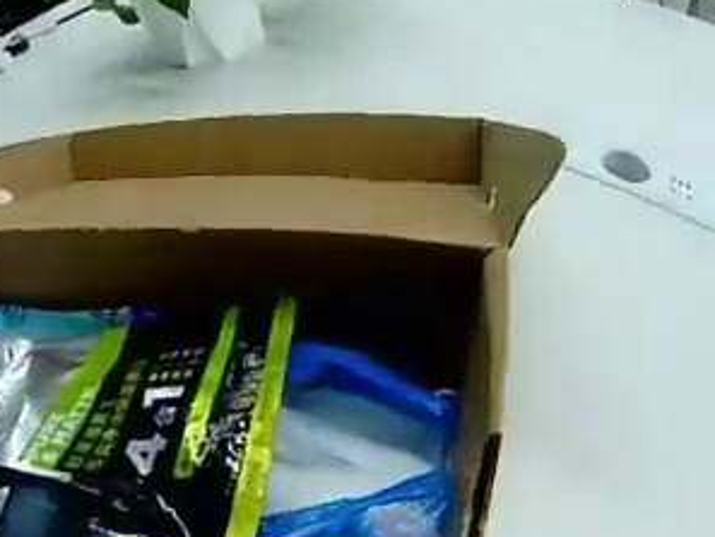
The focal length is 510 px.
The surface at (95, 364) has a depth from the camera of 0.178 meters.
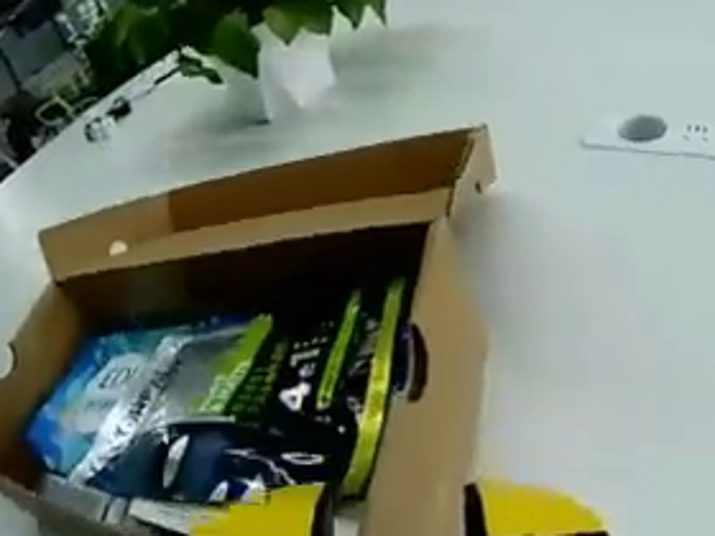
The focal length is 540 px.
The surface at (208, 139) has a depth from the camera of 0.738 meters.
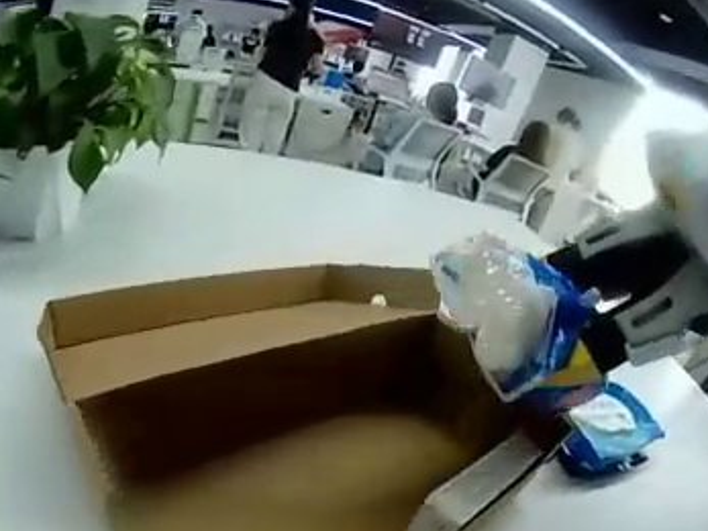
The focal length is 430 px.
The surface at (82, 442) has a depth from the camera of 0.245 meters.
